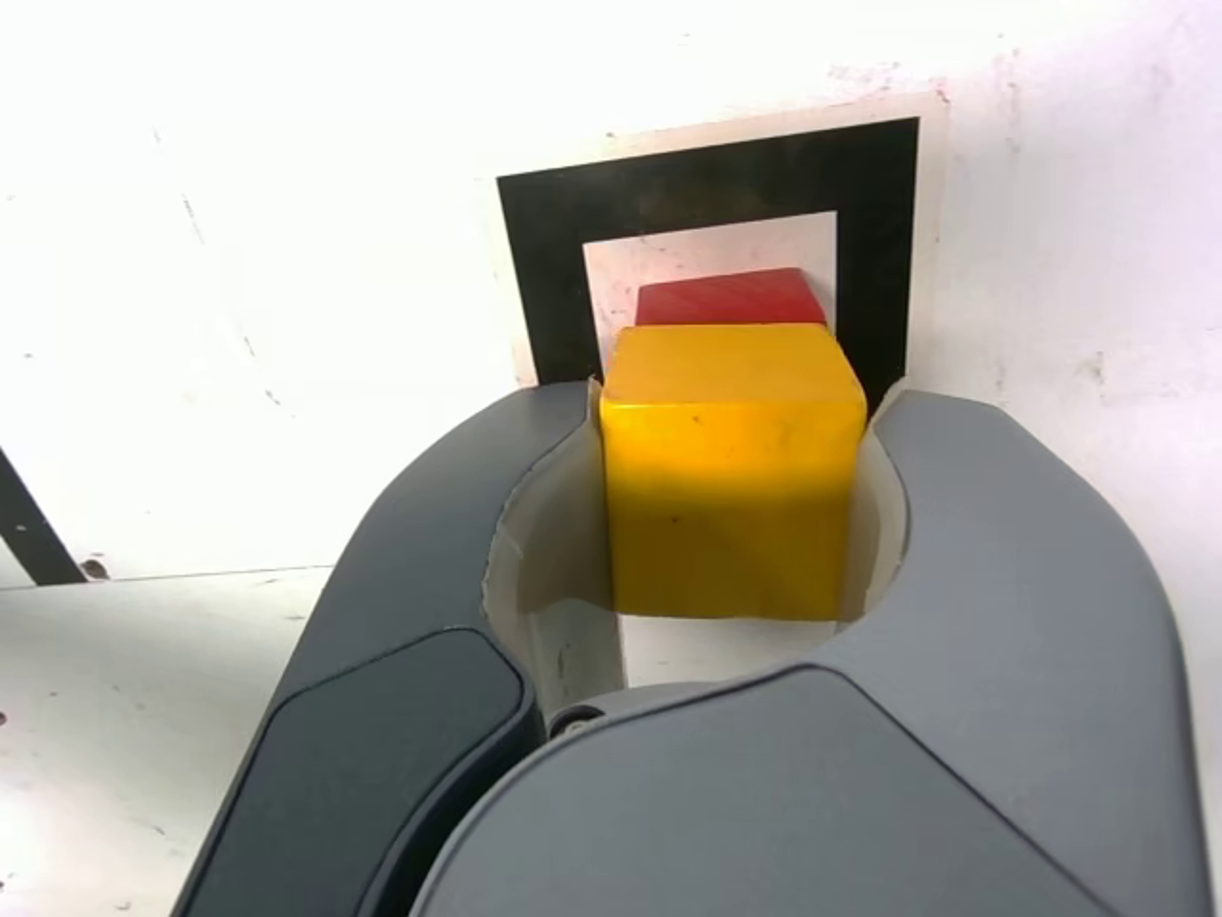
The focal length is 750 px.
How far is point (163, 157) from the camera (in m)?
0.179
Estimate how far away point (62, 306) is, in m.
0.201
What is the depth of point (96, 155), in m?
0.180
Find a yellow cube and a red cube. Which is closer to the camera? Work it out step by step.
Yellow cube: at (728, 470), depth ≈ 11.0 cm
Red cube: at (728, 298), depth ≈ 17.5 cm
Compare the depths: 11.0 < 17.5
Answer: yellow cube
